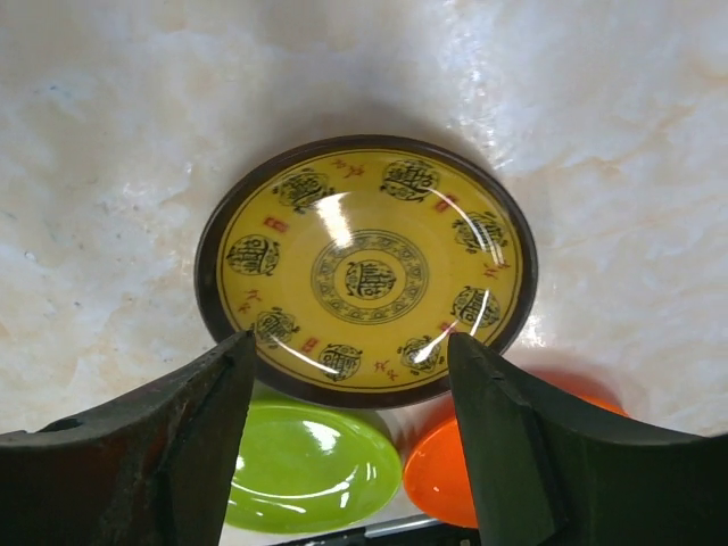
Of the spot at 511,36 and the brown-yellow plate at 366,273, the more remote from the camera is the brown-yellow plate at 366,273.
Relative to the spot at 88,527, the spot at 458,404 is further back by 2.7 inches.
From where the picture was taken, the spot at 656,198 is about 7.6 inches away.
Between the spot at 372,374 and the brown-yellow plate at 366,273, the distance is 2.5 inches.
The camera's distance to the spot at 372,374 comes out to 9.6 inches.
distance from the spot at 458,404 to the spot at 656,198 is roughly 5.5 inches
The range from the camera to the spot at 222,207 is 6.9 inches.
